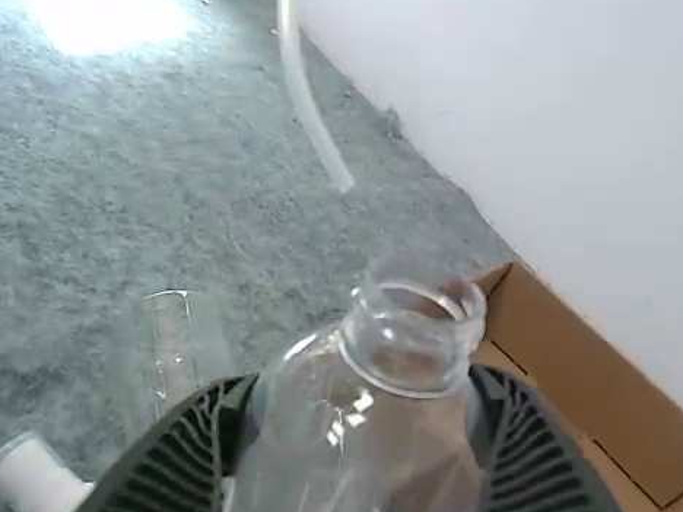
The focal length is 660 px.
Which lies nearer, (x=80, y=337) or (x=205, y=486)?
(x=205, y=486)

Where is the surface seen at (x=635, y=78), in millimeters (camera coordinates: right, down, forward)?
(218, -132, 476)

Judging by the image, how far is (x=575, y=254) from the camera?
0.550 meters

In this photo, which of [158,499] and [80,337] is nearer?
[158,499]

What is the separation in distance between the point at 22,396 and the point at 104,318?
0.172ft

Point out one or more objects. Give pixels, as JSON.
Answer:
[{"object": "clear bottle", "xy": [374, 452]}]

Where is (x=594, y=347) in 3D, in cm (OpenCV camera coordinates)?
(16.1, 5.9, 41.0)

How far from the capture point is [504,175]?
587 millimetres

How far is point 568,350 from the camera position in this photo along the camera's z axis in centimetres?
42.0

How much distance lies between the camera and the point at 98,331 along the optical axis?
0.294 metres

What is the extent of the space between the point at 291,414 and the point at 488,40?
507 millimetres

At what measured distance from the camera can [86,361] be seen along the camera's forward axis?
28.1cm

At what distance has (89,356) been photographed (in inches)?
11.12

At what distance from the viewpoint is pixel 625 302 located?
52.3 centimetres

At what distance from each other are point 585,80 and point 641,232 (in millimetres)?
127

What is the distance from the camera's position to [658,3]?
451mm

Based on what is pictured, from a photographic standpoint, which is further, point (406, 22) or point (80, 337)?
point (406, 22)

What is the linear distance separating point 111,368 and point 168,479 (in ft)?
0.666
